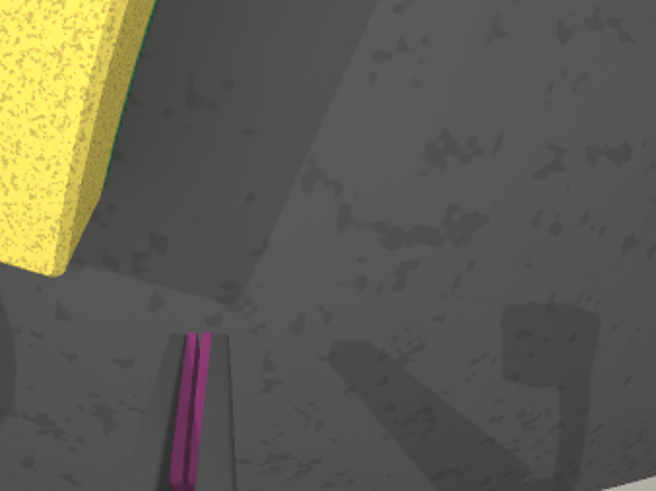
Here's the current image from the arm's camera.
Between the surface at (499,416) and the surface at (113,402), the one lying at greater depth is the surface at (499,416).
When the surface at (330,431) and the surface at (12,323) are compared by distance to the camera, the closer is the surface at (12,323).
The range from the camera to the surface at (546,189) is 13.1 cm.
